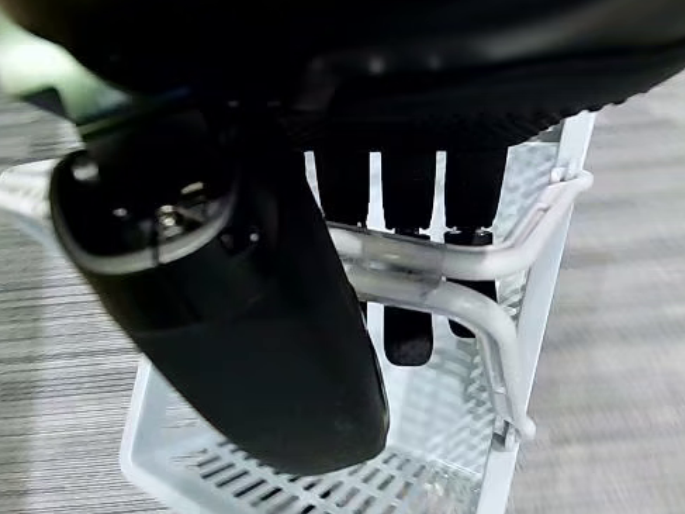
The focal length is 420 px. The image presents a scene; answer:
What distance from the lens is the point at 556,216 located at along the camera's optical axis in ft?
0.532

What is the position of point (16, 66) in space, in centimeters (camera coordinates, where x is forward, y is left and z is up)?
(5.7, 4.0, 2.3)

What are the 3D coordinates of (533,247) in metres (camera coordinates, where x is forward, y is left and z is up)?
(0.116, -0.054, 0.003)

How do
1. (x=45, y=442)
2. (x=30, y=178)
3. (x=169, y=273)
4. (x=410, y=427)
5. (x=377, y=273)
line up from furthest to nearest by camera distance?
(x=45, y=442) > (x=410, y=427) > (x=30, y=178) > (x=377, y=273) > (x=169, y=273)

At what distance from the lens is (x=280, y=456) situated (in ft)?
0.319

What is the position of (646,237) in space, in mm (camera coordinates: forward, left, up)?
(641, -484, 32)

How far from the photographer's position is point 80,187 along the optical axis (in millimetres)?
66

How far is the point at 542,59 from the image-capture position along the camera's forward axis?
0.186 ft

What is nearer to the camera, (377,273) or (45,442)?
(377,273)

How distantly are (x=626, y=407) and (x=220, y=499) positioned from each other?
540 millimetres

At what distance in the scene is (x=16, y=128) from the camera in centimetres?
81.1

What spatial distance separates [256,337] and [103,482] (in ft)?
2.155

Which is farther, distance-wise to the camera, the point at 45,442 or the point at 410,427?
the point at 45,442

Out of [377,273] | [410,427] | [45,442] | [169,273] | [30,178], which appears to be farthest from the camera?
[45,442]

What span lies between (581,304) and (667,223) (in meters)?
0.210

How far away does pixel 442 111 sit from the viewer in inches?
2.54

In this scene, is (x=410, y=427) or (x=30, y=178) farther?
(x=410, y=427)

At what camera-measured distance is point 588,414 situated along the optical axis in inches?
21.62

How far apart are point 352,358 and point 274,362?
1.7 centimetres

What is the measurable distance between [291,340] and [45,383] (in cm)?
71.4

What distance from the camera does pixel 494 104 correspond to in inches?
2.49

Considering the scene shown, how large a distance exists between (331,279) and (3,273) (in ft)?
2.676

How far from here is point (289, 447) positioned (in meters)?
0.094
